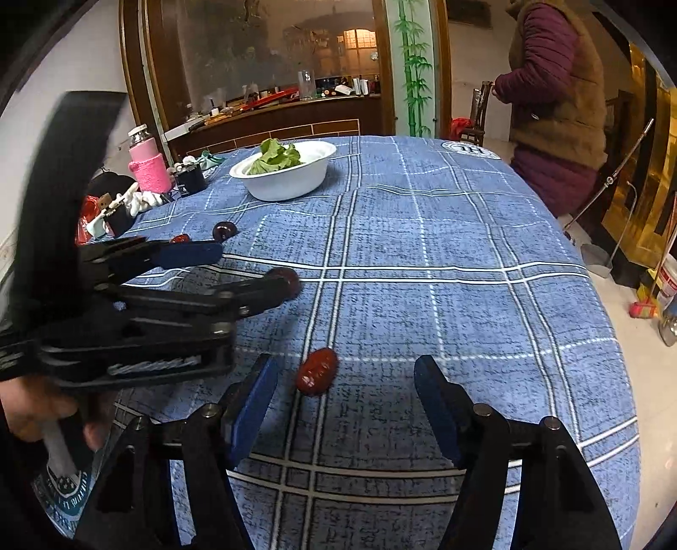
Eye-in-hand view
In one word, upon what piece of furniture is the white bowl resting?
Table
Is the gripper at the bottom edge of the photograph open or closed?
The gripper is open.
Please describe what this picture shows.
A gripper is positioned over a table covered with a blue patterned cloth, on which there are small dark red fruits and a white bowl of green leaves, while another gripper-like device is held at the left and a person stands in the background.
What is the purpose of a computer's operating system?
An operating system manages a computer's hardware and provides services to the programs that run on it.
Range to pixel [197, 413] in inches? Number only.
2.7
